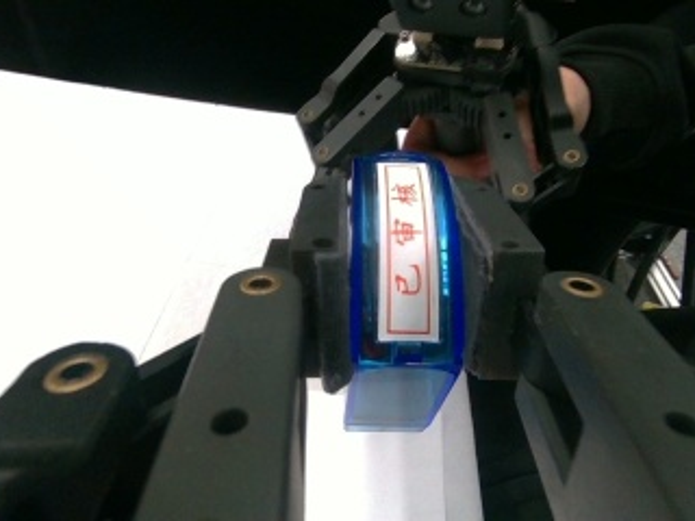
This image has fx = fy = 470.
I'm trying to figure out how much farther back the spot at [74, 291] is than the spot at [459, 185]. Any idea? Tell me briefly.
Close to 204 millimetres.
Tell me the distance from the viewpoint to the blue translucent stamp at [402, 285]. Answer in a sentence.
It's 98 millimetres away.
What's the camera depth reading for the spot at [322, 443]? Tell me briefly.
Roughly 257 millimetres.
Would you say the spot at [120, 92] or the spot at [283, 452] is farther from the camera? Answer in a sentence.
That's the spot at [120, 92].
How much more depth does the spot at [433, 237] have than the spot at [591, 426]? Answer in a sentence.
Depth difference is 41 millimetres.
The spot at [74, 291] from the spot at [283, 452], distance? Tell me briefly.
Looks like 318 millimetres.
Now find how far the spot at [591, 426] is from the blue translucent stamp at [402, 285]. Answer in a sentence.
The distance is about 46 millimetres.
